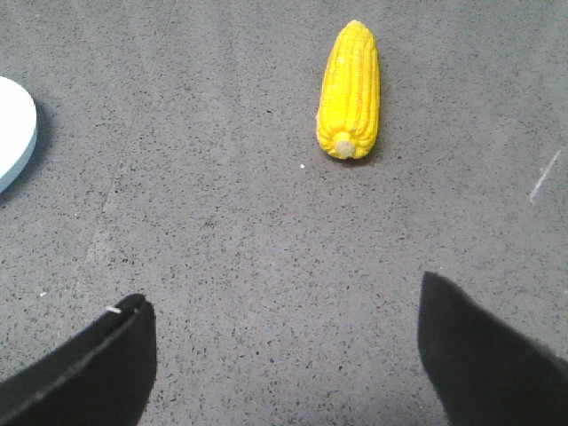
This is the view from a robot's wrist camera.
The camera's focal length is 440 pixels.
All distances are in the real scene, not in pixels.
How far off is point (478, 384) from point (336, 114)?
27.5 cm
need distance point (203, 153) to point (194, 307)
14.2 cm
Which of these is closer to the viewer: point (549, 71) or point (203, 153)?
point (203, 153)
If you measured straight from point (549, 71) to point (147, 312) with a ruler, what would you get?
47.8 cm
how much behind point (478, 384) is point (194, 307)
20.4 cm
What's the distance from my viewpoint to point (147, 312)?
11.0 cm
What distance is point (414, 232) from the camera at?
32.6 cm
